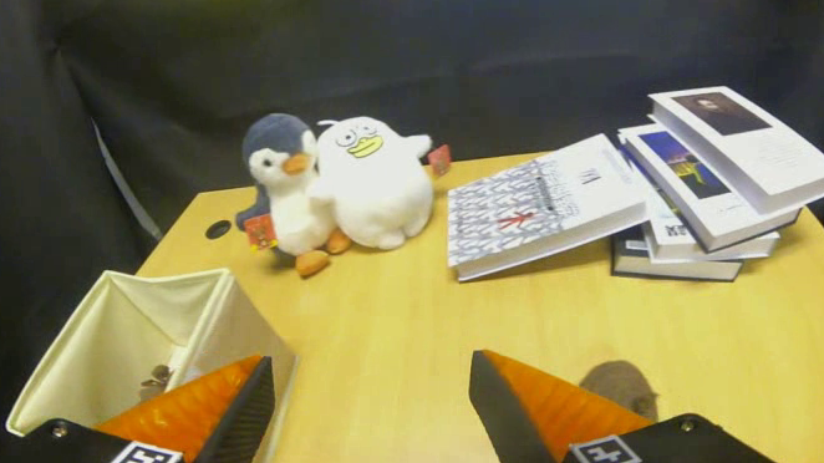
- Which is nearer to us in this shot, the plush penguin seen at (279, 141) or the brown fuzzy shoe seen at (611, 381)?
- the brown fuzzy shoe
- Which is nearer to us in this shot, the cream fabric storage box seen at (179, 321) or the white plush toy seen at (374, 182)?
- the cream fabric storage box
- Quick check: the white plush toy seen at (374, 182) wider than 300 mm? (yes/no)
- no
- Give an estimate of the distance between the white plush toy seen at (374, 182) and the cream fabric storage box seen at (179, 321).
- about 30.9 cm
